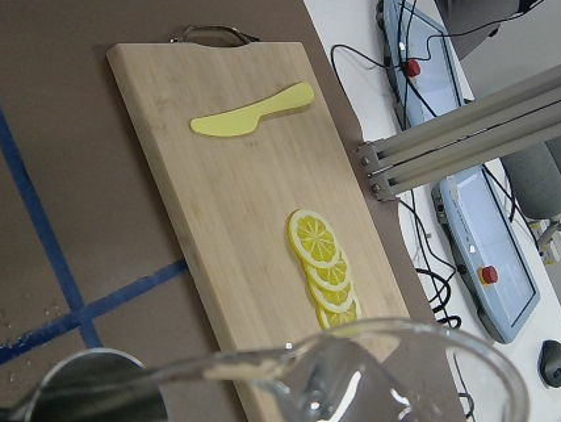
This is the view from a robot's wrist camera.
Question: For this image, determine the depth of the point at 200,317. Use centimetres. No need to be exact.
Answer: That's 46cm.

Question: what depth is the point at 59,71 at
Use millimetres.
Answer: 437mm, roughly.

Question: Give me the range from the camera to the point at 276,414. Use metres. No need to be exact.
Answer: The depth is 0.47m.

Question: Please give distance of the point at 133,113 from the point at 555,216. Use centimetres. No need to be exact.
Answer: roughly 190cm

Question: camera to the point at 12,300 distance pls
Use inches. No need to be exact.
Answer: It's 15in away.

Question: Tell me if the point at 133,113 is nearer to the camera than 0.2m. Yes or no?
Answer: no

